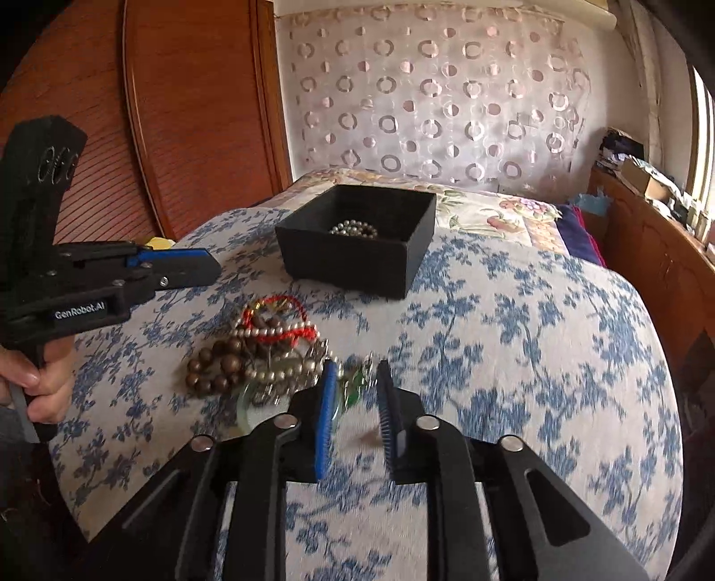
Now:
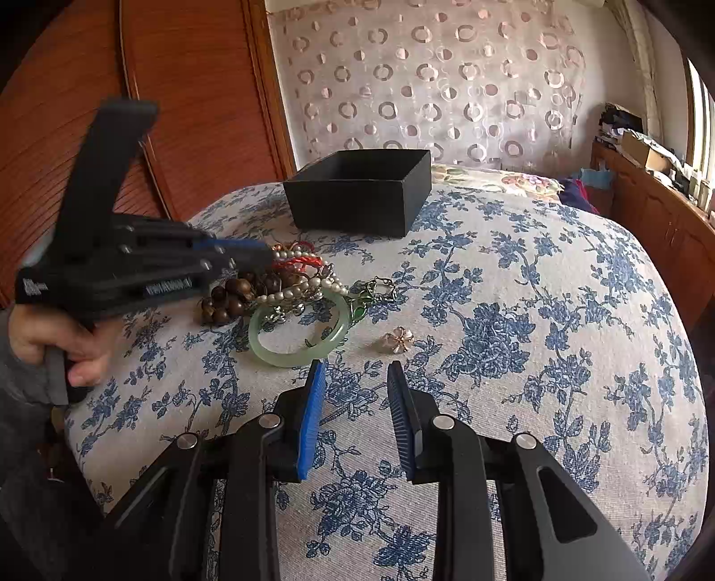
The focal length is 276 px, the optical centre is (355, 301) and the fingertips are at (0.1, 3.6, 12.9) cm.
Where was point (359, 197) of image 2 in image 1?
[359, 256]
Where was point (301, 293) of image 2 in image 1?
[294, 377]
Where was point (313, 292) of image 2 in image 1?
[304, 375]
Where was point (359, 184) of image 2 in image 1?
[359, 242]
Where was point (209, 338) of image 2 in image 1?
[196, 405]
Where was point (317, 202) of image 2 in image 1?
[311, 253]
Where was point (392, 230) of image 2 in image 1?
[391, 291]
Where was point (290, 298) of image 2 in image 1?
[282, 380]
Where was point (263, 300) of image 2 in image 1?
[252, 376]
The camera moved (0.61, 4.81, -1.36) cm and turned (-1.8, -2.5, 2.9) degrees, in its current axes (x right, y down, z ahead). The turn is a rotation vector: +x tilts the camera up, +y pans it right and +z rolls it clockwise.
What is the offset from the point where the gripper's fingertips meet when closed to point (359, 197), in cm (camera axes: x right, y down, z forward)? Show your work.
In image 1: (359, 256)
Lens distortion: too large to triangulate
Depth ≈ 23.4 cm
Right of the camera ≈ 0.4 cm
Down from the camera ≈ -9.2 cm
Offset = (right, down, depth) - fingertips = (0.4, -9.2, 23.4) - (0.1, 3.6, 12.9) = (0.3, -12.8, 10.5) cm
Between the fingers? no
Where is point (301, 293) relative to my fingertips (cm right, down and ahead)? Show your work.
In image 1: (294, 377)
Lens distortion: small
Corrected for the turn = (294, 377) rotated by (1.8, 2.5, -2.9) degrees = (311, 370)
Parallax in y = 370 - 293 = 77 px
Pixels from centre = 370 - 301 = 69 px
Depth = (focal length · move down - pixels from centre · move ahead) / parallax = (276 · 4.81 - 69 · (-1.36)) / 77 = (1327.56 - (-93.84)) / 77 = 1421.4 / 77 = 18.5 cm
Right of the camera = (x - centre x) · depth / focal length = (301 - 355) · 18.5 / 276 = -3.6 cm
Down from the camera = (y - centre y) · depth / focal length = (293 - 301) · 18.5 / 276 = -0.5 cm
Offset = (right, down, depth) - fingertips = (-3.6, -0.5, 18.5) - (0.1, 3.6, 12.9) = (-3.7, -4.1, 5.6) cm
Between the fingers? no
